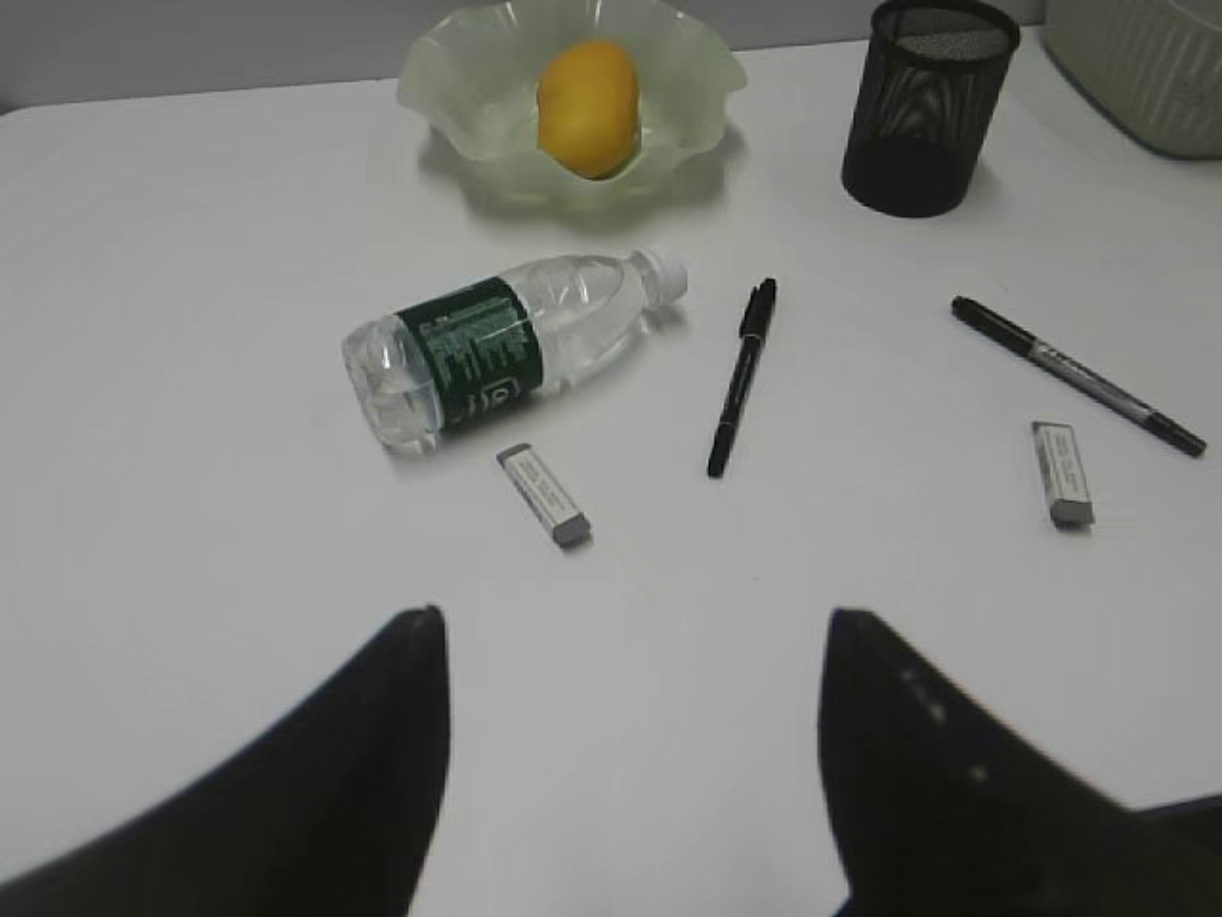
1. If you convert top-origin pixel y to y-up coordinates using y' = height - y, which has the larger y', the pen at (1016,339) or the yellow mango at (587,85)? Format: JSON
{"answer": "the yellow mango"}
2. Suppose a toss meant for the yellow mango at (587,85) hit the pen at (1016,339) instead. Did it go wide to the left or right of the target, as seen by the camera? Format: JSON
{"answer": "right"}
3. If the image were rotated 180 degrees in its own plane, which side of the yellow mango at (587,85) would the pen at (1016,339) be on, left or right? Format: JSON
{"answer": "left"}
